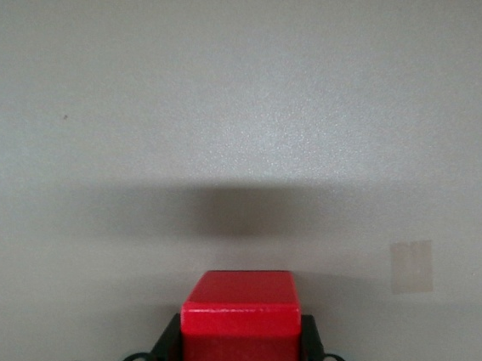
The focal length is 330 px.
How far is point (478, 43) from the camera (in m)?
0.17
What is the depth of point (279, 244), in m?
0.18
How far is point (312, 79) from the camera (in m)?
0.17
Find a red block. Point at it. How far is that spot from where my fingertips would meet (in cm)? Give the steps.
Where the fingertips would meet: pixel (242, 332), depth ~ 16.4 cm
Red block: pixel (241, 316), depth ~ 13.2 cm
Forward = object depth - fingertip depth = 13.2 - 16.4 = -3.2 cm
Right of the fingertips ~ 0.1 cm
Down from the fingertips ~ -1.9 cm
Distance = sqrt(forward**2 + right**2 + down**2) = sqrt((-3.2)**2 + 0.1**2 + (-1.9)**2) = 3.7 cm
